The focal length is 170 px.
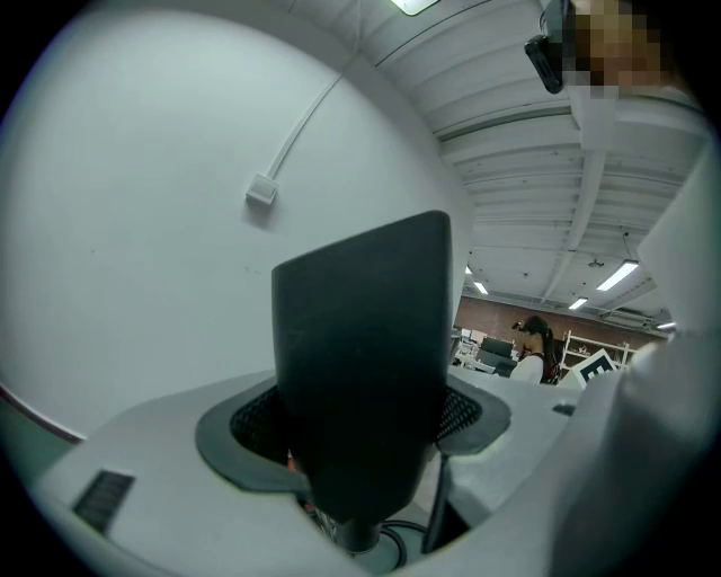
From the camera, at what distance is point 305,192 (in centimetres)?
60.7

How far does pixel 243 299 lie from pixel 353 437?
1.988 ft

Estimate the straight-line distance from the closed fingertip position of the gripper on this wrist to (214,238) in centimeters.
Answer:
61.3

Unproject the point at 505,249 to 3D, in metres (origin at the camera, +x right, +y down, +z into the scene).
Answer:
(2.695, -0.695, 2.576)

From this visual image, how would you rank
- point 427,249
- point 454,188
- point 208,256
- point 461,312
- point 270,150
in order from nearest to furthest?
point 427,249 < point 208,256 < point 270,150 < point 454,188 < point 461,312

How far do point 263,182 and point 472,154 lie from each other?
5.225ft

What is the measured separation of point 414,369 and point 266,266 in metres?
0.622

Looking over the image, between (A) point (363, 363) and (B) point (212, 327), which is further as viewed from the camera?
(B) point (212, 327)

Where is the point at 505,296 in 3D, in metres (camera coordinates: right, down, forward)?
(5.017, 0.352, 4.864)

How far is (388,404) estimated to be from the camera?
0.068 meters

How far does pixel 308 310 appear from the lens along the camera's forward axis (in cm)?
7.5

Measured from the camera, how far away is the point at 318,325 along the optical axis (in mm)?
74

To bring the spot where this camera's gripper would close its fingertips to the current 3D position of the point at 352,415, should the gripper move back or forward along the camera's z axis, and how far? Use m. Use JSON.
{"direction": "back", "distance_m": 0.037}

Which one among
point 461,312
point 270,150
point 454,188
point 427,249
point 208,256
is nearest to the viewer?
point 427,249

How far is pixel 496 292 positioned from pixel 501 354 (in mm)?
3260

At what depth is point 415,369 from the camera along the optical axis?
0.066 meters

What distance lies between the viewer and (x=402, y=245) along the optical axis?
0.067m

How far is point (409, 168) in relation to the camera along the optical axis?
983 mm

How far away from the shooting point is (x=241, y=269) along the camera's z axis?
0.508 meters

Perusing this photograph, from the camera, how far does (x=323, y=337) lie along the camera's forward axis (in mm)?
73

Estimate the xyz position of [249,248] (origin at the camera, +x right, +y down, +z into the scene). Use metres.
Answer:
(-0.379, -0.131, 0.514)

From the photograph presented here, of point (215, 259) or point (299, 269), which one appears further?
point (215, 259)

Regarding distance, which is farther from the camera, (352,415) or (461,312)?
(461,312)

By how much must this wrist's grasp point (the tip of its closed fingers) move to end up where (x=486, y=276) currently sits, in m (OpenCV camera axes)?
(3.592, -0.346, 4.130)

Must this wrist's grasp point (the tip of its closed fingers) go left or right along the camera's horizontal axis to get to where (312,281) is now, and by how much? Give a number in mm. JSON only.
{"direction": "left", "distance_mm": 29}

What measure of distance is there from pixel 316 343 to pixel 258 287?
589mm

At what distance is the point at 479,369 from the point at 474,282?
2628 mm
